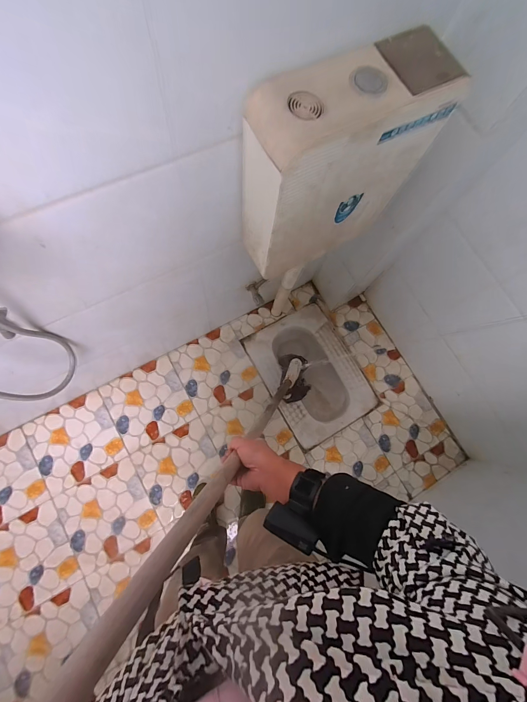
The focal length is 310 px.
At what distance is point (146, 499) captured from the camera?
1.16 m

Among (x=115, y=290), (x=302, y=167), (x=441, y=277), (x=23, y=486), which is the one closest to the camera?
(x=302, y=167)

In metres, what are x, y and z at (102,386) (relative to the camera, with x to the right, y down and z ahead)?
(-0.653, 0.144, 1.247)

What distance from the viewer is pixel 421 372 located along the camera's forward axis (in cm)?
134.1

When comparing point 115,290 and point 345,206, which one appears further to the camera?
point 115,290

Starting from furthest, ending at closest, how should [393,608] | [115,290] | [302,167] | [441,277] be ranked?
[441,277] → [115,290] → [302,167] → [393,608]

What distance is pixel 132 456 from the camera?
1.20 meters

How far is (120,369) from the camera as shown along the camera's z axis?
1.28 meters

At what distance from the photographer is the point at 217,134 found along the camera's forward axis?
49.2 cm

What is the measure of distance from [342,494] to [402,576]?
11.5 cm

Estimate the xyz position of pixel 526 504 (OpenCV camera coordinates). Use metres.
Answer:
(0.810, 0.474, 0.945)

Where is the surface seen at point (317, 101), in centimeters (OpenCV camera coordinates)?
(7.8, -36.1, 44.3)

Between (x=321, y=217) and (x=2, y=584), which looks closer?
(x=321, y=217)

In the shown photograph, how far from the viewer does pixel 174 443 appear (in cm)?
121.2

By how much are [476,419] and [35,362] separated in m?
1.59

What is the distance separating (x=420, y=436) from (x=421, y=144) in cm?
113.0

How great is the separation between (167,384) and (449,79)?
119.1 cm

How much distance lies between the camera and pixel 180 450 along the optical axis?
1212 mm

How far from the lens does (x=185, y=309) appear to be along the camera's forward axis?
1.09 m

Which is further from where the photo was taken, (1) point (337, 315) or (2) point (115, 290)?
(1) point (337, 315)

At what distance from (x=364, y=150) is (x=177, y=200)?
336 millimetres

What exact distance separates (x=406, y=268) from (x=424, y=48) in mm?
713

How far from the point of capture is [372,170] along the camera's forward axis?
0.58m
